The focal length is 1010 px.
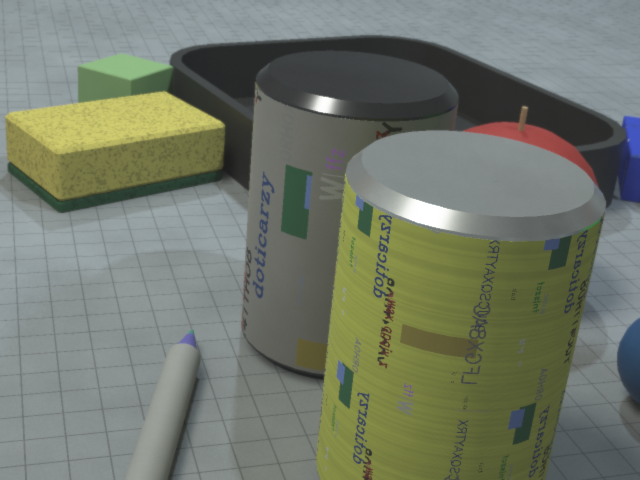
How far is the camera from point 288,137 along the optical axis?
0.34 meters

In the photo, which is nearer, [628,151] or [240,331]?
[240,331]

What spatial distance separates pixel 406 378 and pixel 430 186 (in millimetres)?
53

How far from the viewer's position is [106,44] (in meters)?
0.79

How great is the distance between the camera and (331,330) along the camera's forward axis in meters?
0.30

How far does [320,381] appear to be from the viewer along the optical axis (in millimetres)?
381

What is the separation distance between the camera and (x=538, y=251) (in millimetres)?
259

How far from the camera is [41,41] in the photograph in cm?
77.9

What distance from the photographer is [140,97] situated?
56.6cm

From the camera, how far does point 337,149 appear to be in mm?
339

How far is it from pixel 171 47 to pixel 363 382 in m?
0.56

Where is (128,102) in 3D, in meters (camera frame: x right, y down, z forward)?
(-0.106, -0.076, 0.557)

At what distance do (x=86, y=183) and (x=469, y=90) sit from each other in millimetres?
295

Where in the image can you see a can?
(454, 308)

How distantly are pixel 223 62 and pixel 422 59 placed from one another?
0.15 m

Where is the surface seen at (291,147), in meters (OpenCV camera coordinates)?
(-0.010, -0.032, 0.346)

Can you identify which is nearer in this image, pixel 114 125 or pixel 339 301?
pixel 339 301

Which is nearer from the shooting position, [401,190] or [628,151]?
[401,190]
